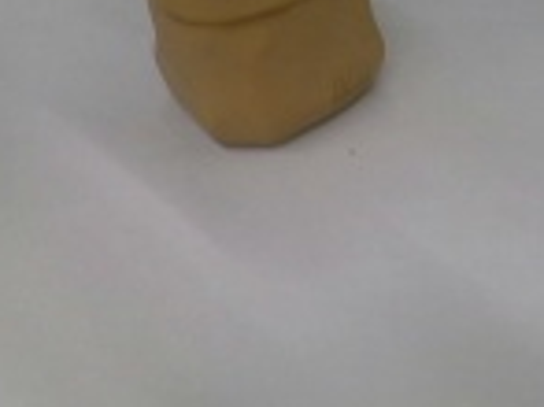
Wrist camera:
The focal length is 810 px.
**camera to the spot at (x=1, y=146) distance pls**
314 mm

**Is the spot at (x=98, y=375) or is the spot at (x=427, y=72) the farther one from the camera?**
the spot at (x=427, y=72)

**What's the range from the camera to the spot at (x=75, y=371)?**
243 mm

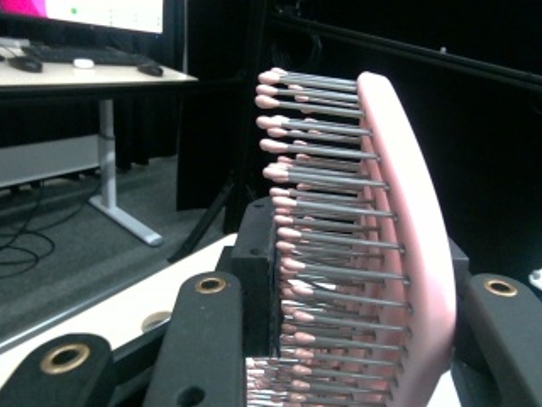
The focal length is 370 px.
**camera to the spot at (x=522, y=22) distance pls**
971 mm

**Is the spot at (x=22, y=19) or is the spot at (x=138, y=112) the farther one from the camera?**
the spot at (x=138, y=112)

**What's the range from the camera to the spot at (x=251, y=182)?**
1641 mm

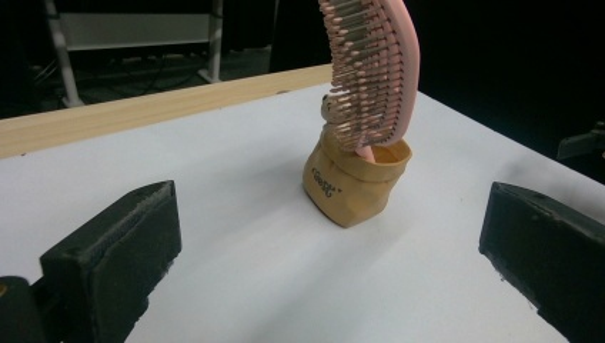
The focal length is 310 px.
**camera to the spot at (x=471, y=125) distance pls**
538 mm

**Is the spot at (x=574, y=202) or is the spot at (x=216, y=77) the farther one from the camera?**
the spot at (x=216, y=77)

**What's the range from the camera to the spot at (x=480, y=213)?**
350 mm

